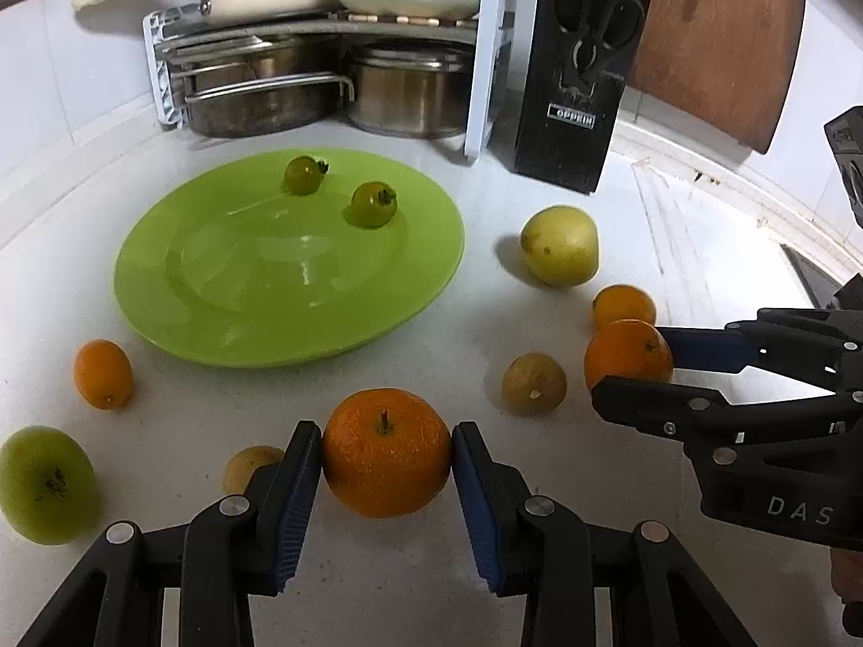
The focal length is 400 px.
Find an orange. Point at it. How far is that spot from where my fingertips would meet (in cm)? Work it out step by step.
Where the fingertips would meet: at (385, 434), depth ~ 13.1 cm
Orange: at (385, 441), depth ~ 10.4 cm
Forward = object depth - fingertip depth = 10.4 - 13.1 = -2.7 cm
Right of the fingertips ~ 0.0 cm
Down from the fingertips ~ -0.5 cm
Straight-line distance = sqrt(forward**2 + right**2 + down**2) = sqrt((-2.7)**2 + 0.0**2 + (-0.5)**2) = 2.7 cm
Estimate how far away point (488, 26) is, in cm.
22.7
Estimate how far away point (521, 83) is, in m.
0.429
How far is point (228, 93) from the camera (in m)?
0.299
